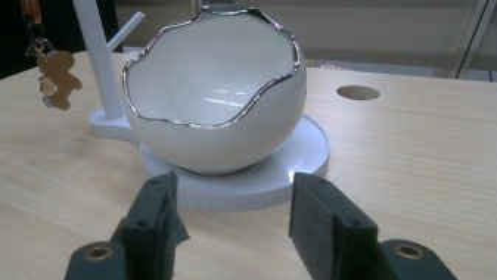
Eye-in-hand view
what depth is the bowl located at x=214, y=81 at Approximately 0.281 meters
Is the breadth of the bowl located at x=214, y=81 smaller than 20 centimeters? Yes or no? Yes
